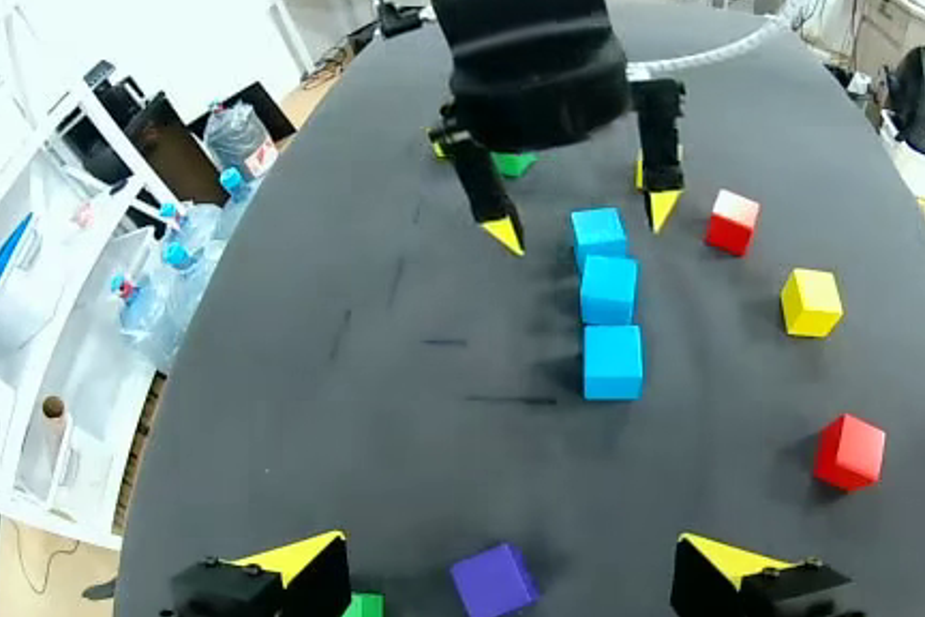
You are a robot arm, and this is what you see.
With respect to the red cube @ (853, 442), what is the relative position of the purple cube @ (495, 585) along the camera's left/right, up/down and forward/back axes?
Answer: left by 18.5 cm, then down by 6.0 cm, then forward by 0.5 cm
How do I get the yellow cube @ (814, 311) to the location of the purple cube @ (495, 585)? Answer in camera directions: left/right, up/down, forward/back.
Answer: left by 18.5 cm, then down by 13.2 cm, then back by 3.1 cm
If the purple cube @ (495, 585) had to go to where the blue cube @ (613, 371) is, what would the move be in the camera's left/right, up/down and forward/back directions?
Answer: right by 5.9 cm, then up by 9.7 cm, then forward by 3.5 cm
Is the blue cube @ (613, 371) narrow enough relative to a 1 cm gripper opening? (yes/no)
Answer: no
